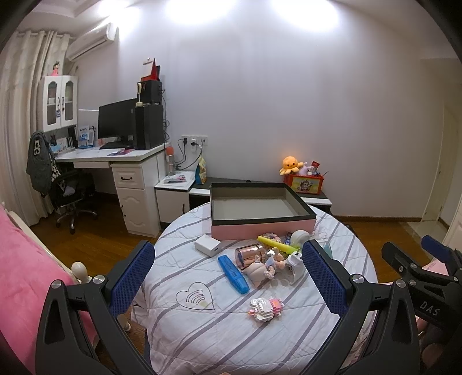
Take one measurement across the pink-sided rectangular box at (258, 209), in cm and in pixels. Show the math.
Physical span ≈ 30.2 cm
Endpoints: (211, 211), (310, 208)
Span in pixels = sqrt((310 - 211)^2 + (211 - 208)^2) = 99 px
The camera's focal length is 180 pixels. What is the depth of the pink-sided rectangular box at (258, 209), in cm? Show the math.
Distance = focal length * physical span / span in pixels = 180 * 30.2 / 99 = 54.9 cm
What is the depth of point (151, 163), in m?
1.319
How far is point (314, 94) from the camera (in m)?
1.308
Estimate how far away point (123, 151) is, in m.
1.278
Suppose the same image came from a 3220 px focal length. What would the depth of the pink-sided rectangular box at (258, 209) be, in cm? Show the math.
Distance = focal length * physical span / span in pixels = 3220 * 30.2 / 99 = 982.3 cm
